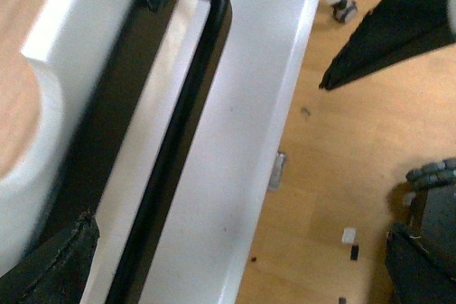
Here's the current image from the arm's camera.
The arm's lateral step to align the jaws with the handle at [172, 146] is 1.9 centimetres to the left.
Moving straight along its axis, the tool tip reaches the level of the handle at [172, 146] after 2.9 centimetres.
